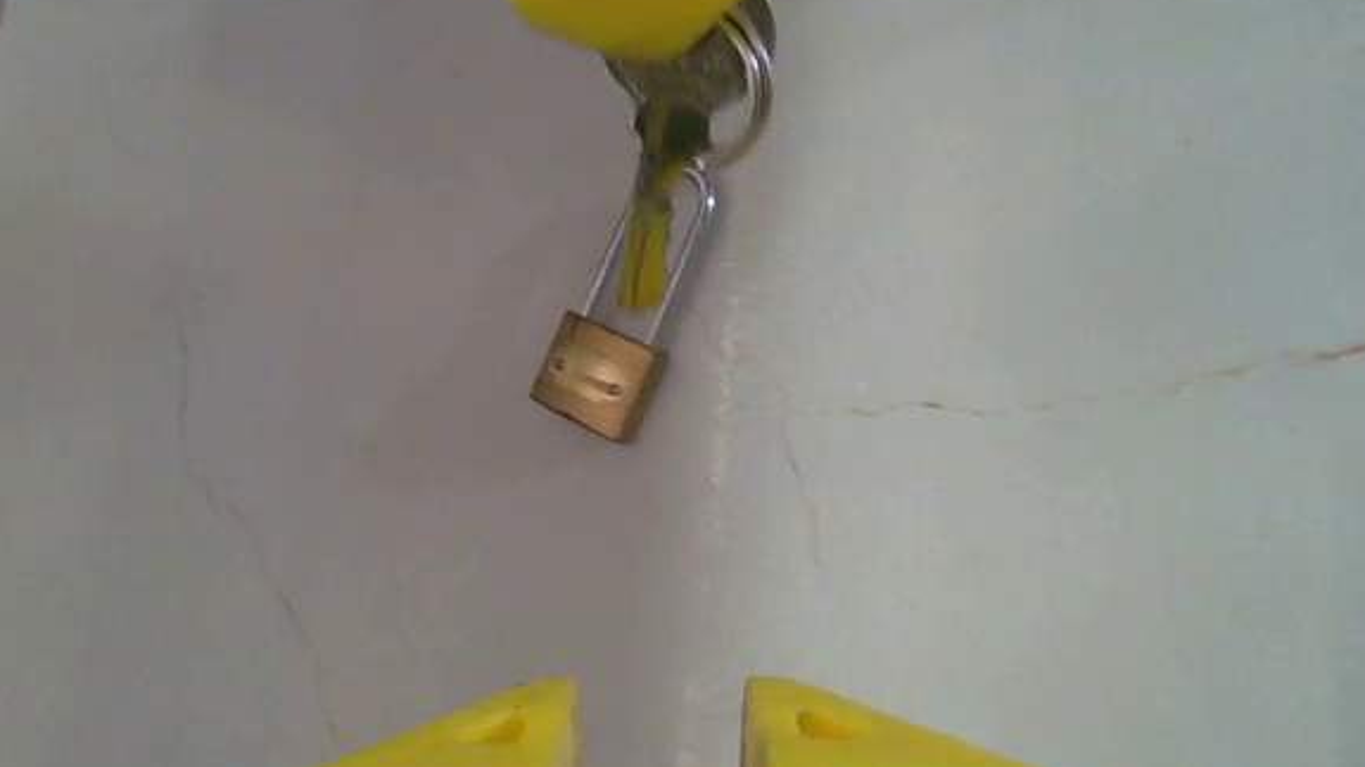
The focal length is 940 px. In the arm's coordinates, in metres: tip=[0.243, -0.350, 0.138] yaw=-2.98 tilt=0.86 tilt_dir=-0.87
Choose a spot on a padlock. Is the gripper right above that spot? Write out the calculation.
Padlock: at (599, 381)
Going straight down, the gripper lands at: (961, 675)
Gap right in the image ≈ -0.080 m
Gap up in the image ≈ 0.072 m
Image right, in the arm's axes = (cos(yaw), sin(yaw)) = (cos(-2.98), sin(-2.98)) = (-0.987, -0.161)
Image up, in the arm's axes = (-sin(yaw), cos(yaw)) = (0.161, -0.987)
Move = gap right * image right + gap up * image up = -0.080 * (-0.987, -0.161) + 0.072 * (0.161, -0.987) = (0.091, -0.058) m
New position = tip + move = (0.243, -0.350) + (0.091, -0.058) = (0.334, -0.408) m
Length of the move = sqrt(0.091^2 + (-0.058)^2) = 0.108 m
Lined up (within 0.02 m)? 0.108 >= 0.02, so no
